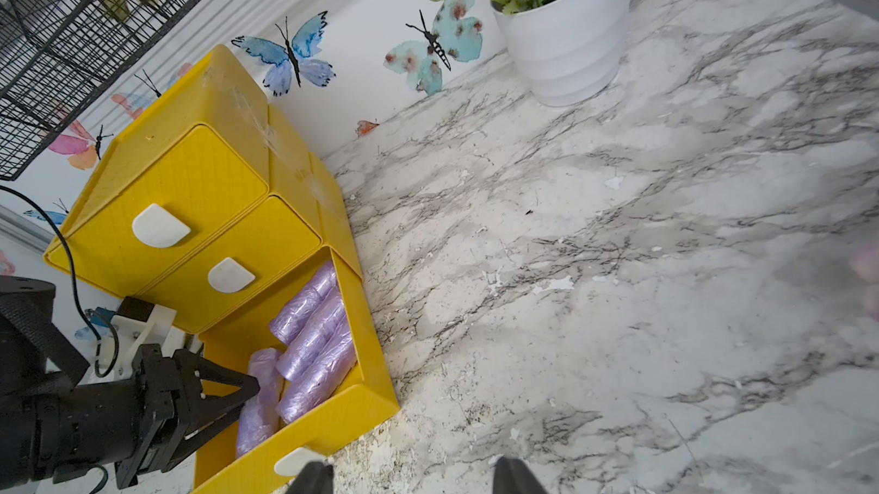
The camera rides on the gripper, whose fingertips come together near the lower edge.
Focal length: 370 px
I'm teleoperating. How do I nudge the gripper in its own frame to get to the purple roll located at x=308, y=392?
Left: 90 mm, down: 154 mm and forward: 195 mm
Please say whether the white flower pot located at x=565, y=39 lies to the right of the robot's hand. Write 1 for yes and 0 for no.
1
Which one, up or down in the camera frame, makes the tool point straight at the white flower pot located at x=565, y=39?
Up
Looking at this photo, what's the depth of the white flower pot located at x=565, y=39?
347 mm
